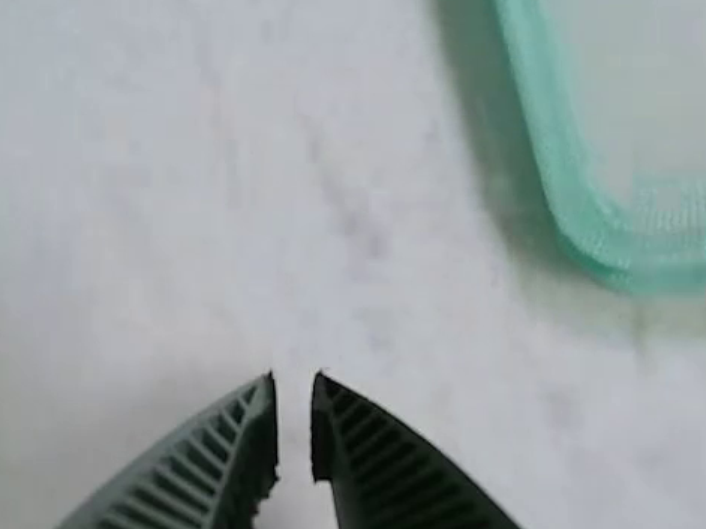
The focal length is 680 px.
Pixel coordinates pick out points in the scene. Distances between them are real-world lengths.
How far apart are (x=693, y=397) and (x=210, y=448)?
0.342ft

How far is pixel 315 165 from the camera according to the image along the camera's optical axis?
177mm

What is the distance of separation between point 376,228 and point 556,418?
0.061 meters

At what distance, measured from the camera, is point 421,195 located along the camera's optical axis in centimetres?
17.1

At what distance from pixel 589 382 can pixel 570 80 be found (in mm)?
76

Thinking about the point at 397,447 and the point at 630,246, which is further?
the point at 630,246

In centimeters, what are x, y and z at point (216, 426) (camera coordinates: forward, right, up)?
(11.5, -2.3, -2.8)

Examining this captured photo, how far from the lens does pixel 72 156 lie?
0.191m

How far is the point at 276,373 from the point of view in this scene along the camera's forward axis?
0.166 m

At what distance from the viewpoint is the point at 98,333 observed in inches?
6.89

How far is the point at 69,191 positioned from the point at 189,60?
50 millimetres

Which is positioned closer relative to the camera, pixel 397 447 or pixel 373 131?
pixel 397 447

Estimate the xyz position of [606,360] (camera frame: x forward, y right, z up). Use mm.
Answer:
(155, 57, -21)

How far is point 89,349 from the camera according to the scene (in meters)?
0.174

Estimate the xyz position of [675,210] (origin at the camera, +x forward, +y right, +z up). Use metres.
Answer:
(0.161, 0.075, 0.013)

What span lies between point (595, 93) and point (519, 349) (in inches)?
2.66

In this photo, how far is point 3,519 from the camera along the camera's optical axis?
16.8cm

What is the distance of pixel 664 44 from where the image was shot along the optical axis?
173mm

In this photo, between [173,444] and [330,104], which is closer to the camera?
[173,444]

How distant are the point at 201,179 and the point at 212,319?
1.55 inches

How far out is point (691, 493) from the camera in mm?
144
